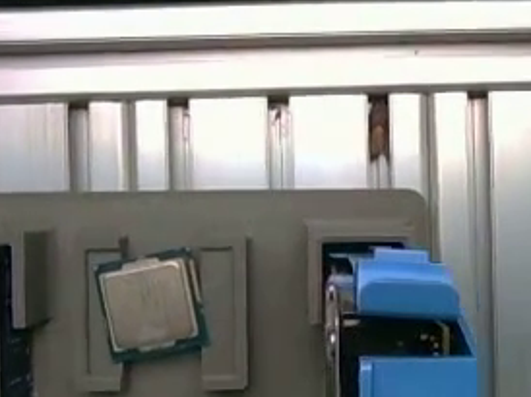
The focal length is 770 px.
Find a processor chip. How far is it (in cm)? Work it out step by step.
Location: (148, 293)
Opposite edges: (143, 258), (161, 354)
Size in pixels = √((161 - 143)² + (354 - 258)²) = 98 px
Real size ≈ 3.6 cm
Depth = focal length × real size / size in pixels = 770 × 3.6 / 98 = 28.3 cm
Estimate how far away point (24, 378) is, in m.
0.286
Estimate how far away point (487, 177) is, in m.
0.308
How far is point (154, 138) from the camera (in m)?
0.301
